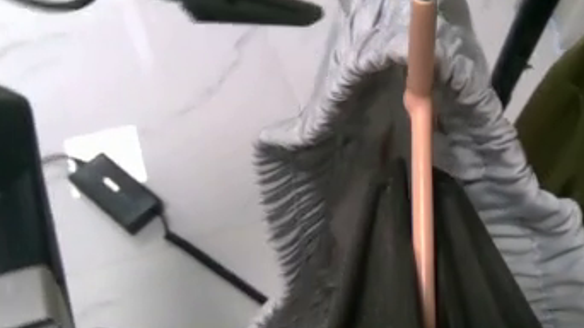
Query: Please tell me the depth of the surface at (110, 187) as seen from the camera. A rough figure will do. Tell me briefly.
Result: 132 cm.
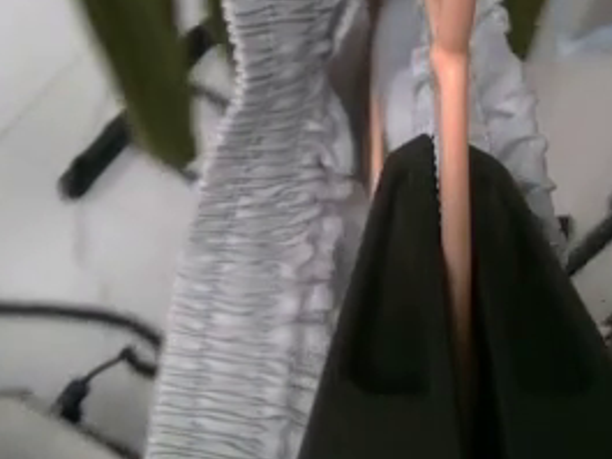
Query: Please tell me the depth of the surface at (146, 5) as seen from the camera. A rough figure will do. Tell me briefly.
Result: 66 cm.
